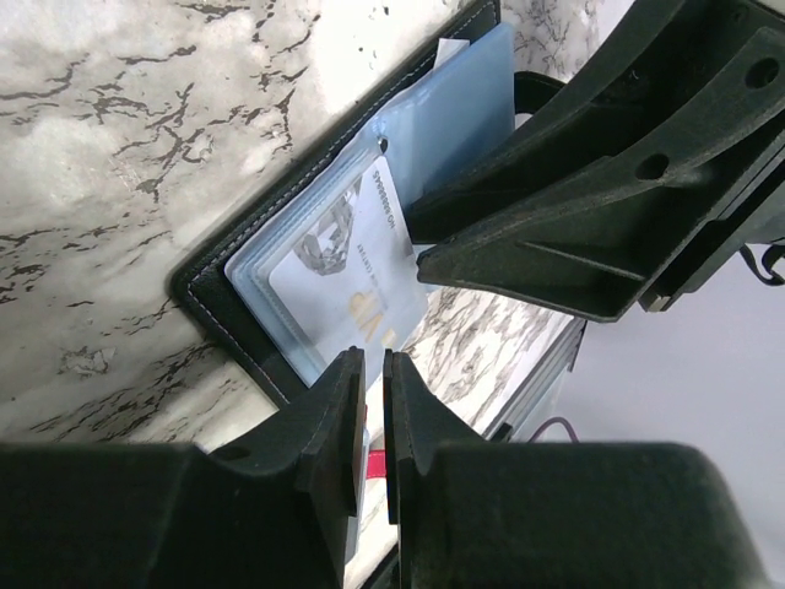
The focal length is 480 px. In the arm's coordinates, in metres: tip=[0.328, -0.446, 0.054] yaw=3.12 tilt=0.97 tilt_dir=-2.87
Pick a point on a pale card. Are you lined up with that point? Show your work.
Pale card: pixel (350, 276)
Spot straight below the gripper: (320, 333)
Error right in the image ≈ 0.015 m
Error up in the image ≈ 0.015 m
Image right, in the arm's axes = (cos(yaw), sin(yaw)) = (cos(3.12), sin(3.12)) = (-1.000, 0.022)
Image up, in the arm's axes = (-sin(yaw), cos(yaw)) = (-0.022, -1.000)
Move = error right × image right + error up × image up = 0.015 × (-1.000, 0.022) + 0.015 × (-0.022, -1.000) = (-0.015, -0.015) m
New position = tip + move = (0.328, -0.446) + (-0.015, -0.015) = (0.313, -0.461) m
Length of the move = √((-0.015)² + (-0.015)²) = 0.021 m
Lined up (within 0.02 m)? 0.021 ≥ 0.02, so no
